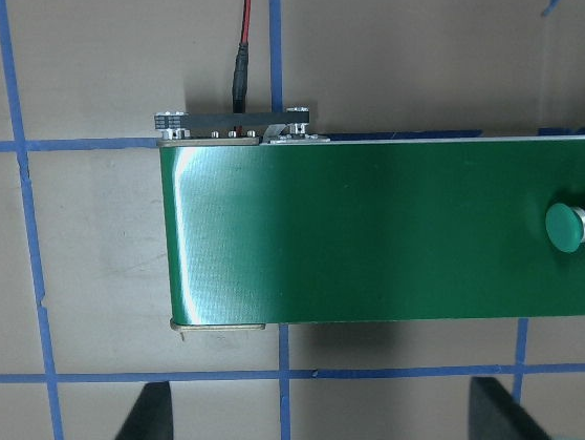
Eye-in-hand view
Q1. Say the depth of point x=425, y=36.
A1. 429 millimetres

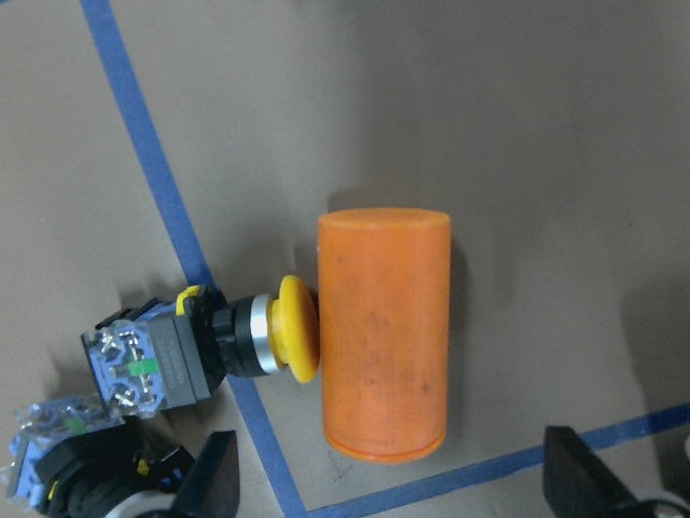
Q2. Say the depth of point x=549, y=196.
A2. 193 millimetres

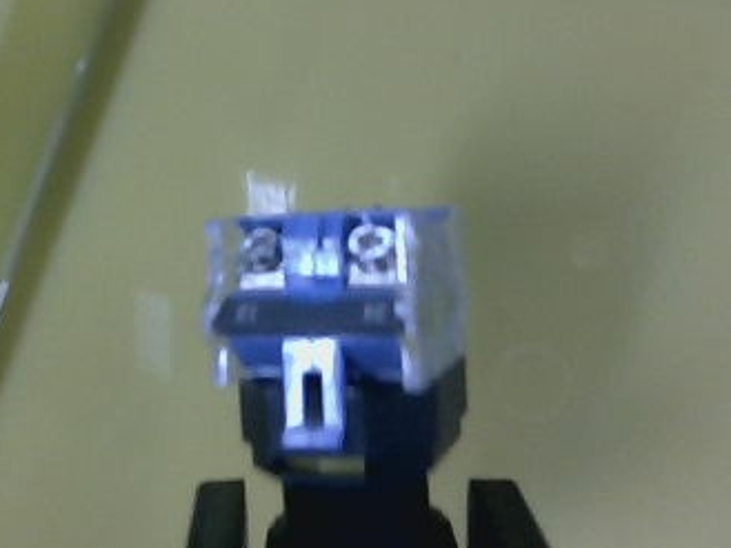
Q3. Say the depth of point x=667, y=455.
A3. 223 millimetres

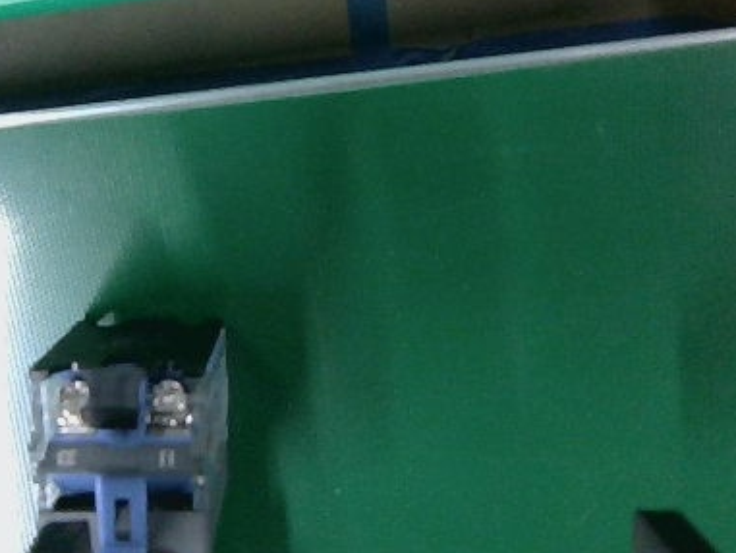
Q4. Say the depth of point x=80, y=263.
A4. 171 millimetres

